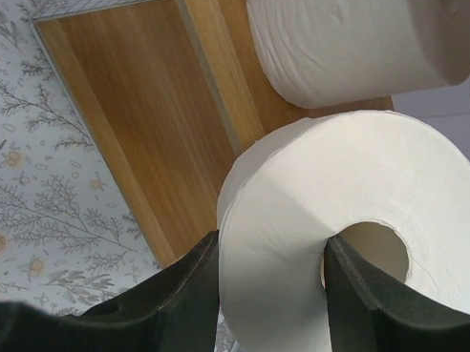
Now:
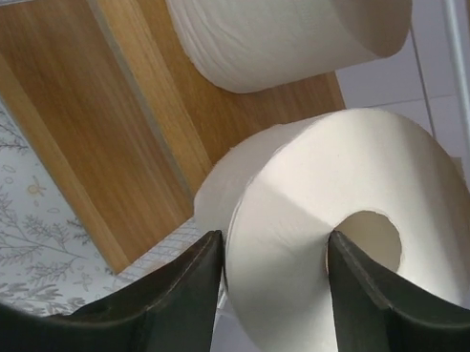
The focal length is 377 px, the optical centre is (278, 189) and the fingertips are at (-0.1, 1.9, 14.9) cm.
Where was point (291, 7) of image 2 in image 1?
[375, 37]
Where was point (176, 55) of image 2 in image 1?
[254, 72]
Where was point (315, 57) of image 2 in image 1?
[388, 81]
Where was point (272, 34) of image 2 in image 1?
[352, 60]
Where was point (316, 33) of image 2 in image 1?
[395, 62]
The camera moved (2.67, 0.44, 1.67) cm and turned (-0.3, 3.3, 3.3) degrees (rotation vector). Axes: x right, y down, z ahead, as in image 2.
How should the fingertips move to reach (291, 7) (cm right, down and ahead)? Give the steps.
In image 1: (375, 37)
Lens distortion: small
Corrected for the turn = (375, 37) rotated by (0.3, -3.3, -3.3) degrees = (344, 32)
Disparity in x = 344 - 291 = 53 px
Pixels from centre = 344 - 278 = 66 px
Depth = (focal length * move right - pixels from centre * move ahead) / disparity = (377 * 2.67 - 66 * 1.67) / 53 = (1006.59 - 110.22) / 53 = 896.37 / 53 = 16.9 cm
Right of the camera = (x - centre x) * depth / focal length = (291 - 278) * 16.9 / 377 = 0.6 cm
Down from the camera = (y - centre y) * depth / focal length = (7 - 189) * 16.9 / 377 = -8.2 cm
From the fingertips = (right, down, depth) - fingertips = (0.6, -8.2, 16.9) - (-0.1, 1.9, 14.9) = (0.7, -10.1, 2.0) cm
Between the fingers? no
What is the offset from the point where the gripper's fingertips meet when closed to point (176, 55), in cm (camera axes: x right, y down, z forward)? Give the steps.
In image 1: (254, 72)
Lens distortion: small
Corrected for the turn = (254, 72) rotated by (0.3, -3.3, -3.3) degrees = (225, 71)
Disparity in x = 225 - 176 = 49 px
Pixels from centre = 225 - 278 = -53 px
Depth = (focal length * move right - pixels from centre * move ahead) / disparity = (377 * 2.67 - (-53) * 1.67) / 49 = (1006.59 - (-88.51)) / 49 = 1095.1 / 49 = 22.3 cm
Right of the camera = (x - centre x) * depth / focal length = (176 - 278) * 22.3 / 377 = -6.0 cm
Down from the camera = (y - centre y) * depth / focal length = (55 - 189) * 22.3 / 377 = -7.9 cm
From the fingertips = (right, down, depth) - fingertips = (-6.0, -7.9, 22.3) - (-0.1, 1.9, 14.9) = (-5.9, -9.8, 7.4) cm
Between the fingers? no
